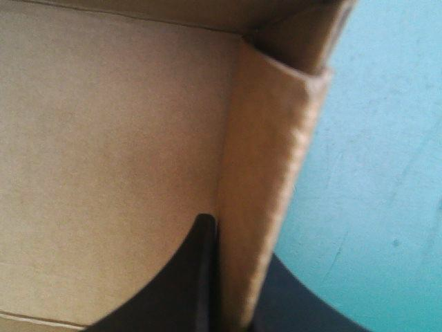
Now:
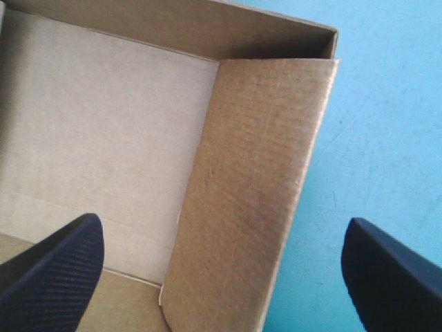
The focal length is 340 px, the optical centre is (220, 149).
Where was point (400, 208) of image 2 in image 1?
[369, 189]
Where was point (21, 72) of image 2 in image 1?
out of view
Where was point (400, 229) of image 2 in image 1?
[371, 211]
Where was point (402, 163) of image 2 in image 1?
[366, 141]
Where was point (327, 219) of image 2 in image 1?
[295, 209]
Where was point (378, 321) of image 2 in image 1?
on the gripper
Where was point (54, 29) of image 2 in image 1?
out of view
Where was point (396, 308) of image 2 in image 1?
on the gripper
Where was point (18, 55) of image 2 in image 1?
out of view
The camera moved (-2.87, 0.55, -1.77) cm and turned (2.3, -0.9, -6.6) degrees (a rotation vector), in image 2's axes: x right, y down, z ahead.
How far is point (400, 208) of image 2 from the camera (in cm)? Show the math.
Same point in image 1: (369, 189)
Lens distortion: small
With the camera's turn undone = (369, 189) rotated by (-2.3, 0.9, 6.6) degrees = (370, 221)
Parallax in x = 370 − 400 = -30 px
Pixels from centre = 370 − 220 = 150 px
Depth = (focal length × move right − pixels from centre × move ahead) ÷ parallax = (340 × (-2.87) − 150 × (-1.77)) ÷ (-30) = (-975.8 − (-265.5)) ÷ (-30) = -710.3 ÷ (-30) = 23.7 cm
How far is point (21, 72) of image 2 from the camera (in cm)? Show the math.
Same point in image 1: out of view, so can't triangulate
Estimated depth ≈ 26.6 cm
